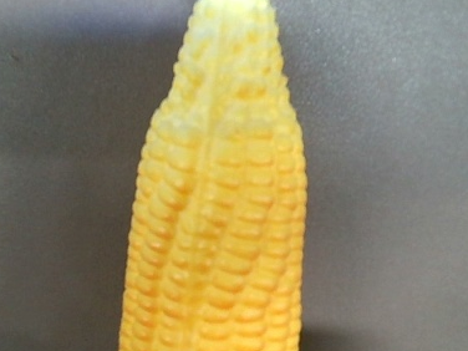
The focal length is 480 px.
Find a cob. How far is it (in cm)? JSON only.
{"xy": [210, 322], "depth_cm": 11.1}
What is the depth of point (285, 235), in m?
0.108
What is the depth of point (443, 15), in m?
0.124
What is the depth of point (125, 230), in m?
0.148
